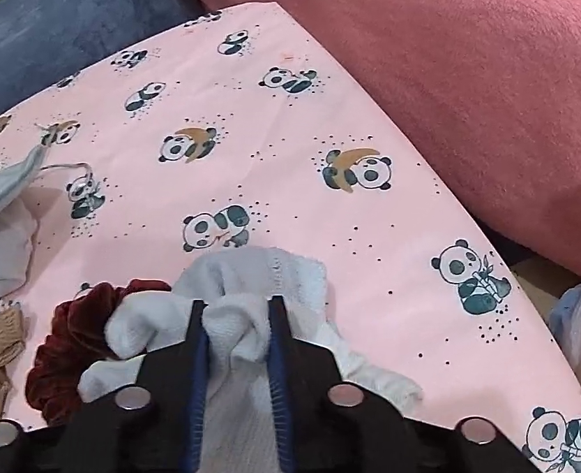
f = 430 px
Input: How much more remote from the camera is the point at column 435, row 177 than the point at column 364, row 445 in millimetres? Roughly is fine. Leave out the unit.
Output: 136
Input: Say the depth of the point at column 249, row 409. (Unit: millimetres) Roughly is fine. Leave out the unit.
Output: 117
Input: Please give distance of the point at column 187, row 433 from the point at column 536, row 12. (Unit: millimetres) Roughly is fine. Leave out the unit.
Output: 289
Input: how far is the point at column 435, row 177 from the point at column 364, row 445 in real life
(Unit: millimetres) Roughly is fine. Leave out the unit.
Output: 162
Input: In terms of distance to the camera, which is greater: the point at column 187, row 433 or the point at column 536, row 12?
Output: point at column 536, row 12
